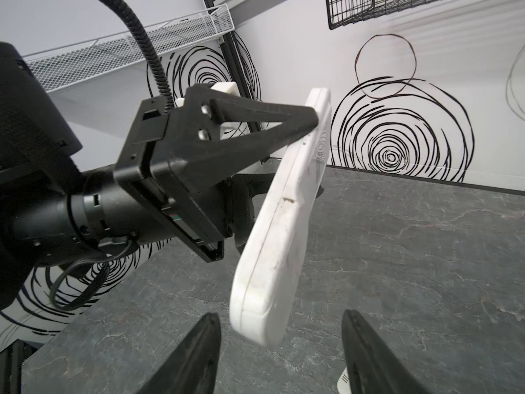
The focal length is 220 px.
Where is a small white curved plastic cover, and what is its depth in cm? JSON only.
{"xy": [272, 256], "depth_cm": 8.9}
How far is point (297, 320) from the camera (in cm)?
31.9
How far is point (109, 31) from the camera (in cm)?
46.1
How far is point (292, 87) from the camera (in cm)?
62.3
